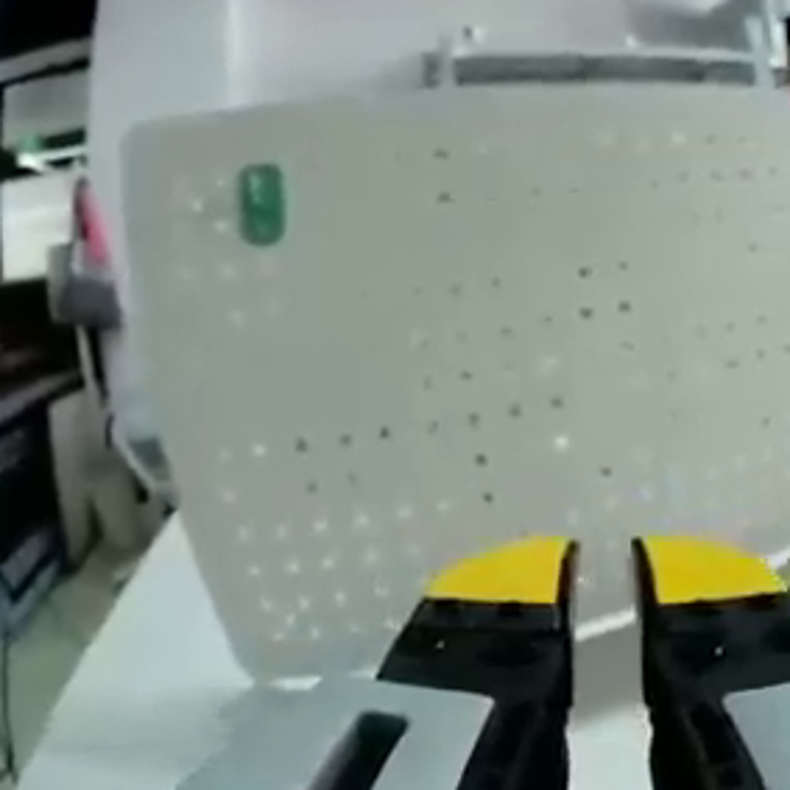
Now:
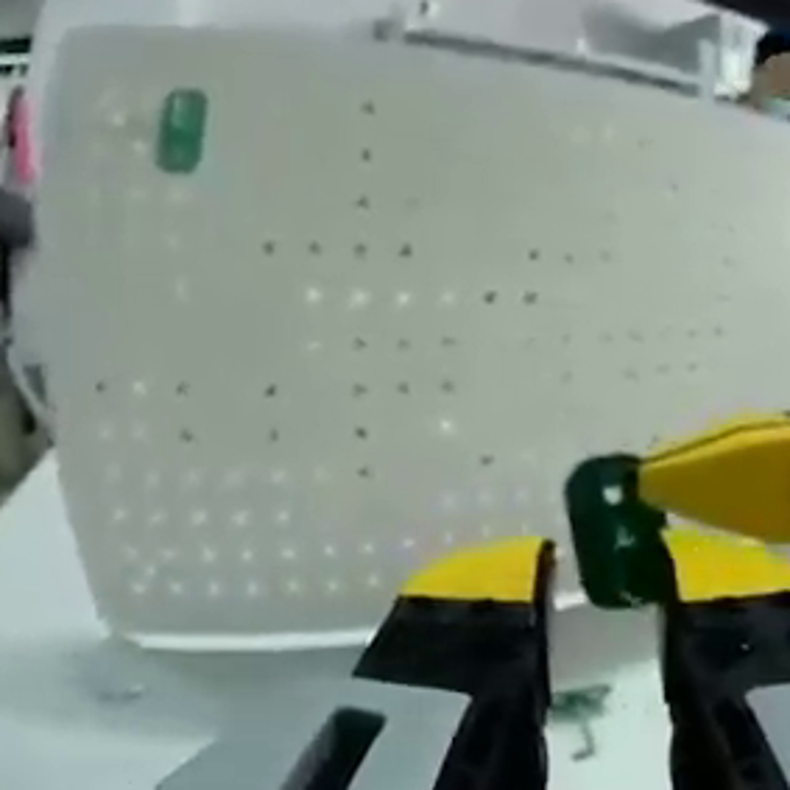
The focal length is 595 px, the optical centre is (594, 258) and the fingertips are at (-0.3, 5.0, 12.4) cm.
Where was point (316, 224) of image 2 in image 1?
[406, 271]
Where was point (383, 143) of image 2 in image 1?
[459, 184]
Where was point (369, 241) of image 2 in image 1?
[461, 278]
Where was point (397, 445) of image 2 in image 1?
[516, 467]
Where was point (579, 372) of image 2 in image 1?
[681, 370]
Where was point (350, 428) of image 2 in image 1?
[468, 457]
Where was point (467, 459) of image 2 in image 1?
[586, 471]
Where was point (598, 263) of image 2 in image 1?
[684, 263]
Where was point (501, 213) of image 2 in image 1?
[582, 230]
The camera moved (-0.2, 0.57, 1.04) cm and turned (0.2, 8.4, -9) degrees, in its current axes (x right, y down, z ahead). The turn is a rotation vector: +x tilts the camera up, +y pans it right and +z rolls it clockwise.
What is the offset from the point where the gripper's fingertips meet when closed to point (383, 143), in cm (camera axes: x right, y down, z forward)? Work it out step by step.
Same point in image 1: (459, 184)
Lens distortion: too large to triangulate
Depth ≈ 30.6 cm
Right of the camera ≈ -11.5 cm
Down from the camera ≈ -6.3 cm
From the fingertips = (right, down, depth) − fingertips = (-11.5, -6.3, 30.6) − (-0.3, 5.0, 12.4) = (-11.2, -11.3, 18.2) cm
Would the fingertips close on that exact spot? no
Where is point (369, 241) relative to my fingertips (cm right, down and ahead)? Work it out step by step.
Same point in image 1: (461, 278)
Lens distortion: small
Without the rotation = (461, 278) rotated by (-0.2, -8.4, 9) degrees = (364, 252)
Shift in y = 252 − 241 = 11 px
Pixels from centre = 252 − 258 = -6 px
Depth = (focal length × move down − pixels from centre × move ahead) / shift = (595 × 0.57 − (-6) × 1.04) / 11 = (339.15 − (-6.24)) / 11 = 345.39 / 11 = 31.4 cm
Right of the camera ≈ -12.5 cm
Down from the camera ≈ -1.0 cm
From the fingertips = (right, down, depth) − fingertips = (-12.5, -1.0, 31.4) − (-0.3, 5.0, 12.4) = (-12.2, -6.0, 19.0) cm
Would the fingertips close on that exact spot? no
